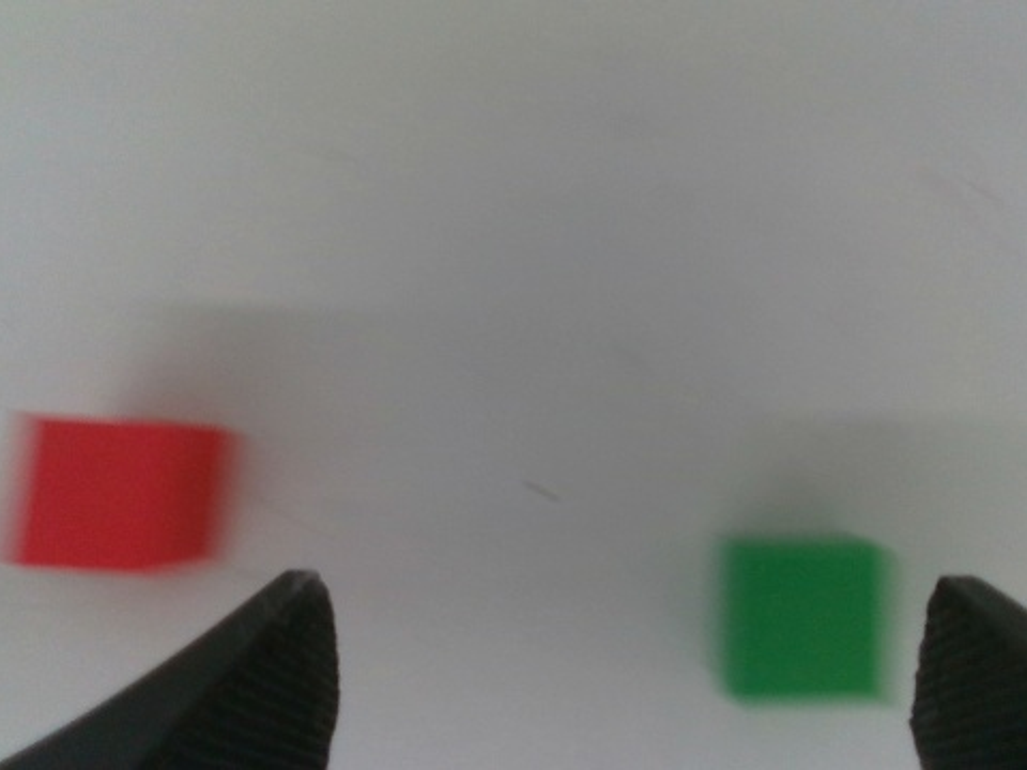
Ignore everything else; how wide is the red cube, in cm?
4.3 centimeters.
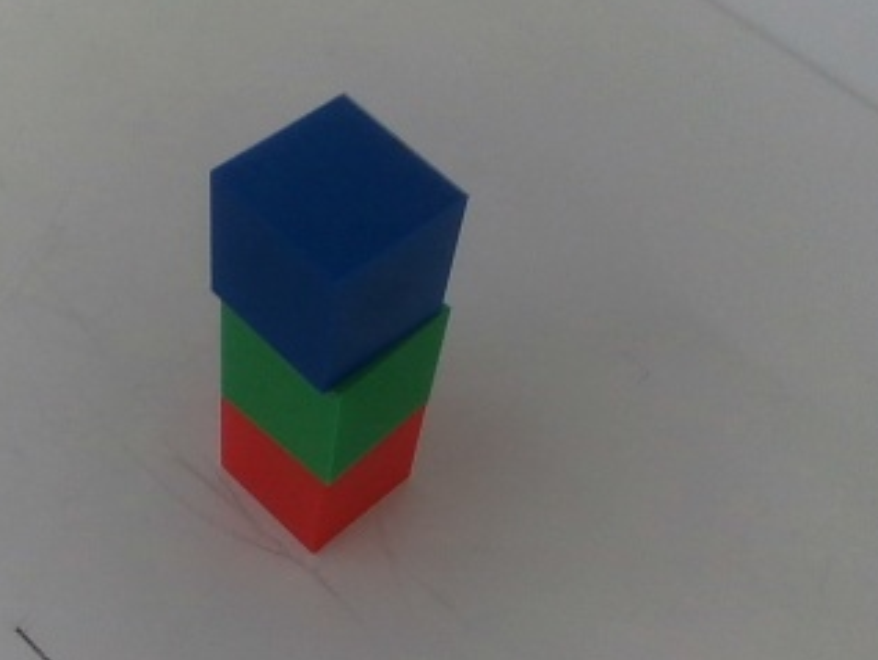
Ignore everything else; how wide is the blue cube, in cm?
7.0 centimeters.
